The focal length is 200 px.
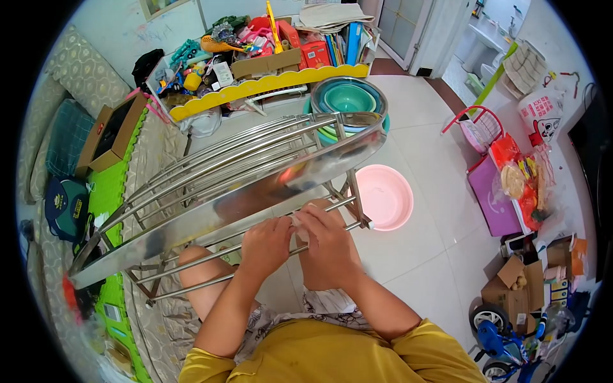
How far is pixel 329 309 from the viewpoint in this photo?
1.200 ft

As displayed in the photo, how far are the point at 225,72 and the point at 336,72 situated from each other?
610 mm

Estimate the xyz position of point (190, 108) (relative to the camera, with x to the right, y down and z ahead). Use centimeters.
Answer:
(-68.3, -45.3, 83.3)

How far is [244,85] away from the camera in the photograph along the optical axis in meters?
0.865

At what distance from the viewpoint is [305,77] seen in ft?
3.146

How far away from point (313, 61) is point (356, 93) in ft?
0.961

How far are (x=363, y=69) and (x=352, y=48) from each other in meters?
0.160

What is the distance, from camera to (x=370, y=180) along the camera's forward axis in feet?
3.145

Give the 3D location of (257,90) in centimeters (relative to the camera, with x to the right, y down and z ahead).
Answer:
(-32.3, -55.5, 94.0)

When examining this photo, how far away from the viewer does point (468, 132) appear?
0.992 meters

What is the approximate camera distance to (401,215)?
905 mm

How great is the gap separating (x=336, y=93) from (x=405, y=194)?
611 mm

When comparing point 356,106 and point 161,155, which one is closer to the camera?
point 161,155

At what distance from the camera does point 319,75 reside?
3.169 feet

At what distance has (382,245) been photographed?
3.030ft

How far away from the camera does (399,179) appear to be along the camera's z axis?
905 mm

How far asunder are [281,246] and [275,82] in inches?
36.33

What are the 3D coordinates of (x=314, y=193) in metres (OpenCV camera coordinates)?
(-0.010, 0.009, 0.975)

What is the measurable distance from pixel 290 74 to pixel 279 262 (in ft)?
3.137
